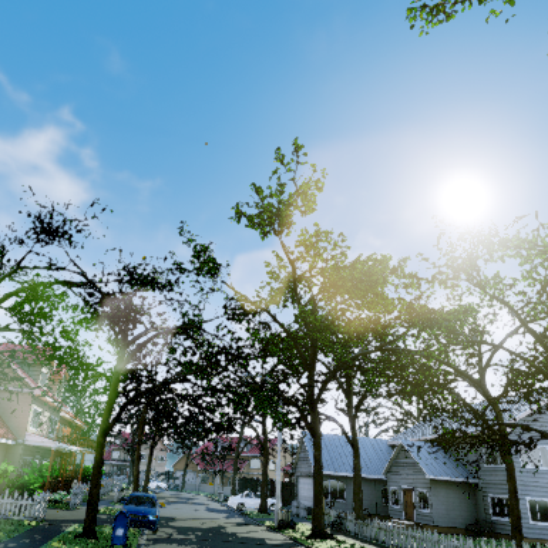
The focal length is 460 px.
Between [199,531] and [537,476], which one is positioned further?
[537,476]

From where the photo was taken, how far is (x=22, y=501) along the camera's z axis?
1623cm

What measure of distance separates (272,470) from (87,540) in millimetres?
68424

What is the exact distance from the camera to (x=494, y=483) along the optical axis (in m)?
29.8

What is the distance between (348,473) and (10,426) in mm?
26012

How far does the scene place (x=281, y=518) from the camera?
82.5 ft

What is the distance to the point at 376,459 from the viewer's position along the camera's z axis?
39.9 metres

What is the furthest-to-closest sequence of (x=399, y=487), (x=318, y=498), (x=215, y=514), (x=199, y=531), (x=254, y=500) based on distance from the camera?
(x=254, y=500) > (x=399, y=487) > (x=215, y=514) > (x=318, y=498) > (x=199, y=531)

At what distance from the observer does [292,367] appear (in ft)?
97.3

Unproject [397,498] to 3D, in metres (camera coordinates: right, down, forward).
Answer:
(8.82, 16.85, 34.48)

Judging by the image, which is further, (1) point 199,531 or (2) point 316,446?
(2) point 316,446

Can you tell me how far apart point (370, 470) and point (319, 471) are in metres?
17.4

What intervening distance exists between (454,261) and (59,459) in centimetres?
4170

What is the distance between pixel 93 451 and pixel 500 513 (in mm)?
35232

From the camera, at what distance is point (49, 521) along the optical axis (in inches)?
690

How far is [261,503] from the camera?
3411cm

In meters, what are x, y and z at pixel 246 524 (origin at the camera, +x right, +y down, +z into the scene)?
(-1.75, 14.97, 26.10)

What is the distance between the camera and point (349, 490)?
3730cm

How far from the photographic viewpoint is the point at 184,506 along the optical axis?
3615 cm

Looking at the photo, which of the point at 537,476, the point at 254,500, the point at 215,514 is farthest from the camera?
the point at 254,500

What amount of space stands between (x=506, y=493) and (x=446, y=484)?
3490 mm

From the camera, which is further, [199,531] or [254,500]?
[254,500]

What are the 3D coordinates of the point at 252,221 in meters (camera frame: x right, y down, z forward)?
(-1.07, -2.08, 19.29)
